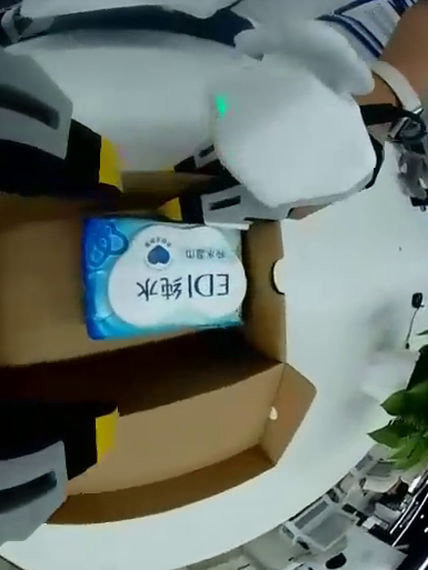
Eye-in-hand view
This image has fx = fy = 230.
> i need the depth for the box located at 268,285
approx. 190 millimetres
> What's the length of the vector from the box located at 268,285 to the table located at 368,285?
approx. 354 millimetres
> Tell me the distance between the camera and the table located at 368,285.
approx. 412 millimetres
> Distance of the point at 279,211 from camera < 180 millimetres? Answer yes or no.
yes
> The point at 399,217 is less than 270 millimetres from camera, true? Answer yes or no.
no
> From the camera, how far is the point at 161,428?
approx. 151 millimetres
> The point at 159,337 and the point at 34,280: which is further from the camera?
the point at 159,337
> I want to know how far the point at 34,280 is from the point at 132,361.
approx. 121 millimetres
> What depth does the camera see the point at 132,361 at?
approx. 200 millimetres
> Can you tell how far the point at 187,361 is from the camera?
approx. 202 millimetres
